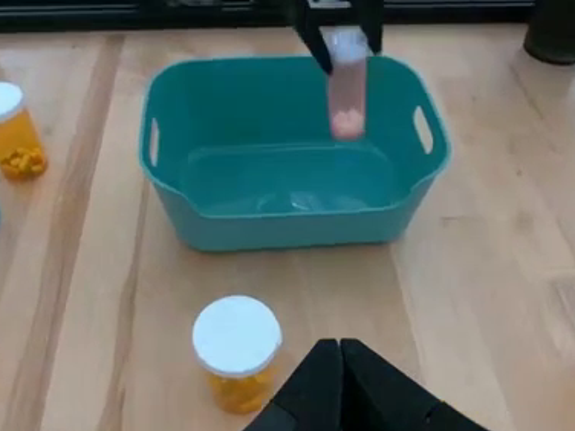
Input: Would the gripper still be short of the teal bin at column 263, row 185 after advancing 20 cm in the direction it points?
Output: Yes.
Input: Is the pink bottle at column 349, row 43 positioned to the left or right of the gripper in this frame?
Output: right
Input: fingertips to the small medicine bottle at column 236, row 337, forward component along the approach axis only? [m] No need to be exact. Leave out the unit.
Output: 0.13
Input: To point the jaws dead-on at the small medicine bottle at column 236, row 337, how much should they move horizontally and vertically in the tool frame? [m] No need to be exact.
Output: left 0.04, then down 0.06
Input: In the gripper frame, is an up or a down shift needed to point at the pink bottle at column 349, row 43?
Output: up
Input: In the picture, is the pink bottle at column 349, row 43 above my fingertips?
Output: Yes.
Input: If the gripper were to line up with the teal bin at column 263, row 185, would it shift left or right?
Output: left
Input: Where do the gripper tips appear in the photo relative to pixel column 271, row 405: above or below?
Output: Above.
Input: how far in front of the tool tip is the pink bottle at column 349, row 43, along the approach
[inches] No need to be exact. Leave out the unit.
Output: 8
